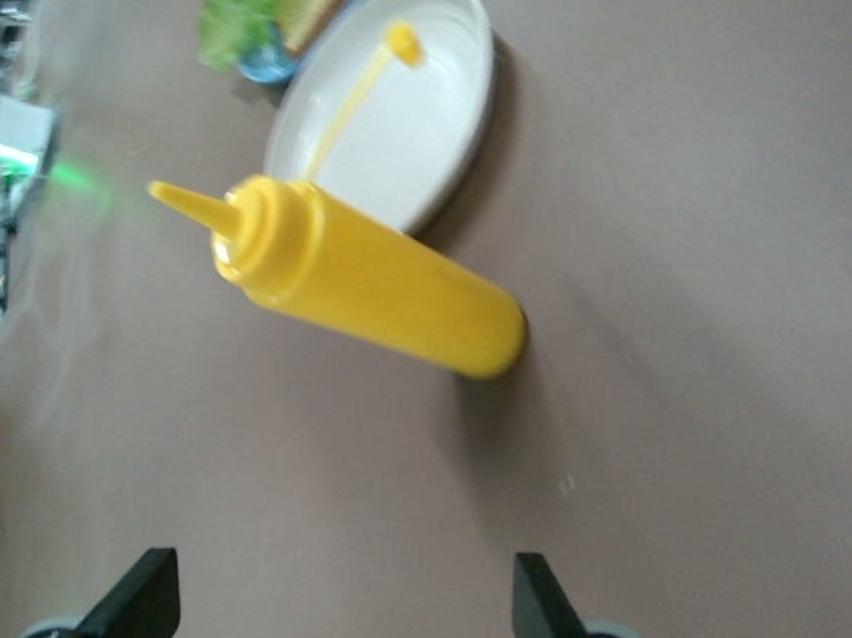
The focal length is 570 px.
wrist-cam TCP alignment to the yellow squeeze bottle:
left 1.5 cm, up 8.9 cm
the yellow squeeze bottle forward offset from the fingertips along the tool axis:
3.4 cm
